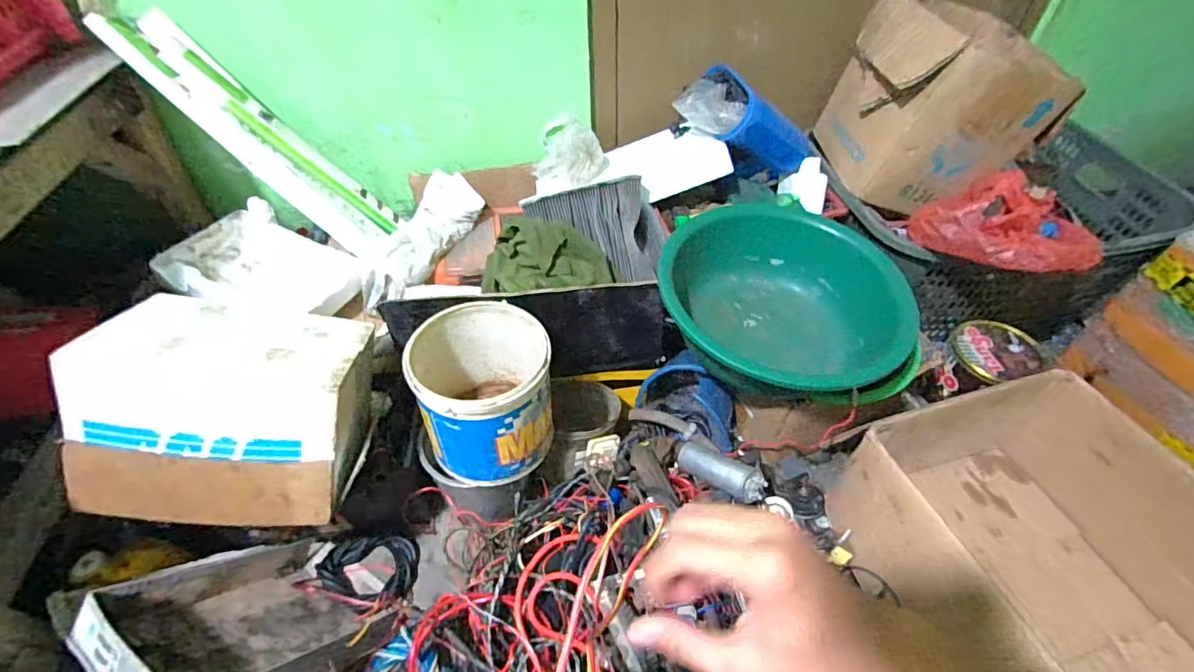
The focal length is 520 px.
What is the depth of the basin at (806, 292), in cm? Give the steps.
Endpoints: (662, 302), (917, 302)
Real size ≈ 40.0 cm
Apparent size = 917 − 662 = 255 px
Distance from the camera = focal length × real size ÷ apparent size = 520 × 40.0 ÷ 255 = 81.6 cm
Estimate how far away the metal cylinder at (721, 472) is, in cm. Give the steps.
Endpoints: (676, 454), (765, 493)
Real size ≈ 15.1 cm
Apparent size = √((765 − 676)² + (493 − 454)²) = 97 px
Distance from the camera = focal length × real size ÷ apparent size = 520 × 15.1 ÷ 97 = 80.9 cm
